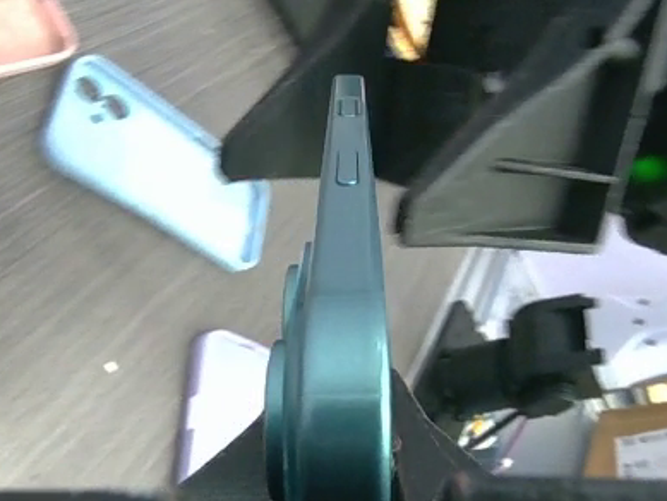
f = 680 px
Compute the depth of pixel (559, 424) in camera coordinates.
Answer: ~797 mm
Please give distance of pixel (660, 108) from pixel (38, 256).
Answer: ~304 mm
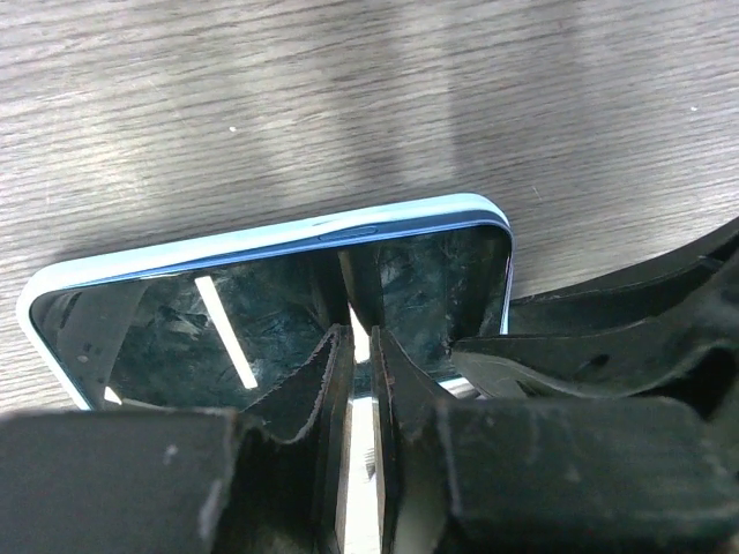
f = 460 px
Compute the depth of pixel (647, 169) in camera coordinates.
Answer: ~154 mm
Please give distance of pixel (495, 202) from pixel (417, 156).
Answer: ~32 mm
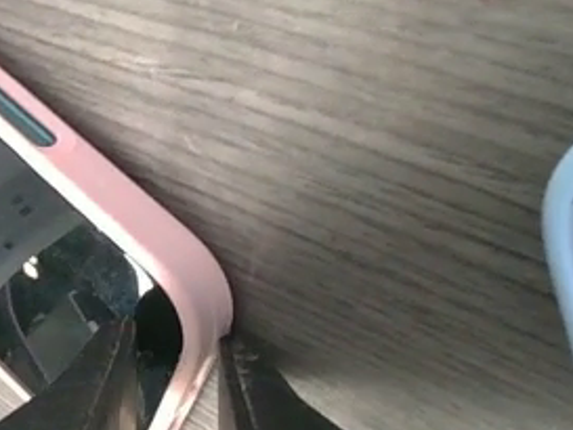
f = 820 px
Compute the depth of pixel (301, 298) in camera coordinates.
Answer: ~135 mm
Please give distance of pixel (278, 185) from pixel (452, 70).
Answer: ~35 mm
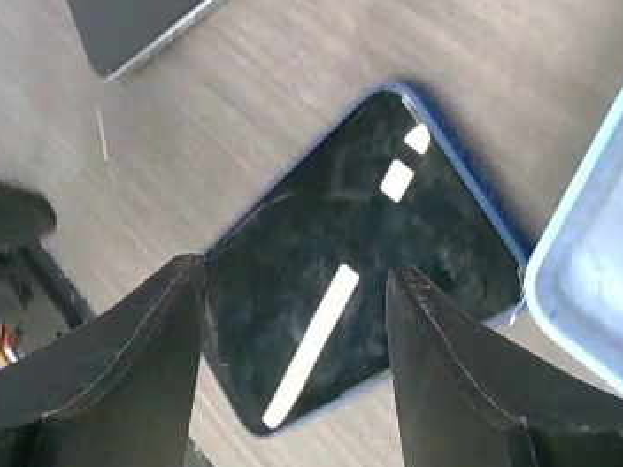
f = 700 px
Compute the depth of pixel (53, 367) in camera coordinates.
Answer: ~88 mm
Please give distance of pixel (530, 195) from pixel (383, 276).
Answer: ~53 mm
